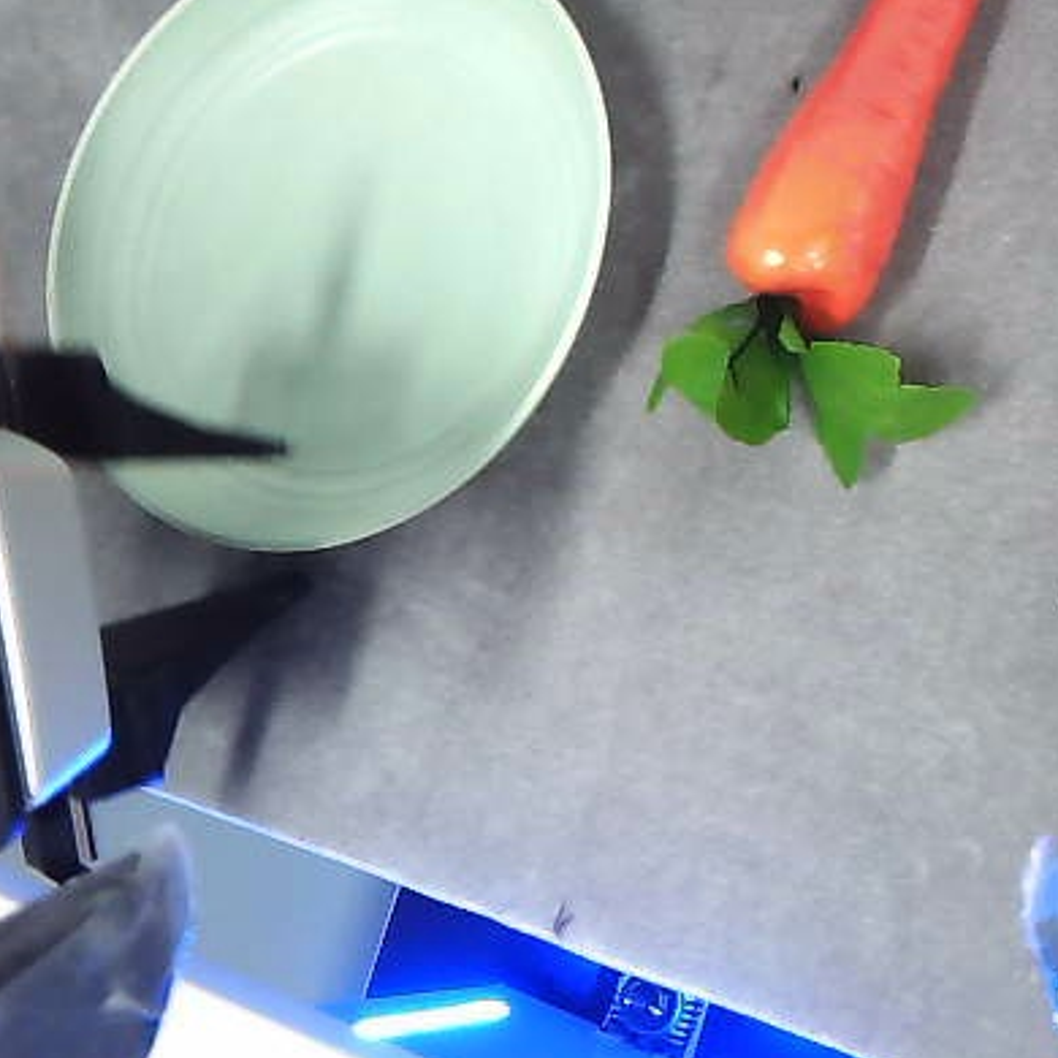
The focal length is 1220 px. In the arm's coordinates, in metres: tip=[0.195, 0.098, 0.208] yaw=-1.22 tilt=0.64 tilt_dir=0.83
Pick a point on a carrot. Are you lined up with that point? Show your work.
Carrot: at (823, 207)
Spot straight below the gripper: (860, 875)
Gap right in the image ≈ 0.001 m
Gap up in the image ≈ 0.163 m
Image right, in the arm's axes = (cos(yaw), sin(yaw)) = (cos(-1.22), sin(-1.22)) = (0.344, -0.939)
Image up, in the arm's axes = (-sin(yaw), cos(yaw)) = (0.939, 0.344)
Move = gap right × image right + gap up × image up = 0.001 × (0.344, -0.939) + 0.163 × (0.939, 0.344) = (0.153, 0.055) m
Target = tip + move = (0.195, 0.098) + (0.153, 0.055) = (0.348, 0.153) m
Length of the move = √(0.153² + 0.055²) = 0.163 m
Lined up (within 0.02 m)? 0.163 ≥ 0.02, so no
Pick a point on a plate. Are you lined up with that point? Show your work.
Plate: at (335, 207)
Spot straight below the gripper: (860, 875)
Gap right in the image ≈ -0.164 m
Gap up in the image ≈ 0.212 m
Image right, in the arm's axes = (cos(yaw), sin(yaw)) = (cos(-1.22), sin(-1.22)) = (0.344, -0.939)
Image up, in the arm's axes = (-sin(yaw), cos(yaw)) = (0.939, 0.344)
Move = gap right × image right + gap up × image up = -0.164 × (0.344, -0.939) + 0.212 × (0.939, 0.344) = (0.143, 0.227) m
Target = tip + move = (0.195, 0.098) + (0.143, 0.227) = (0.338, 0.325) m
Length of the move = √(0.143² + 0.227²) = 0.268 m
Lined up (within 0.02 m)? 0.268 ≥ 0.02, so no
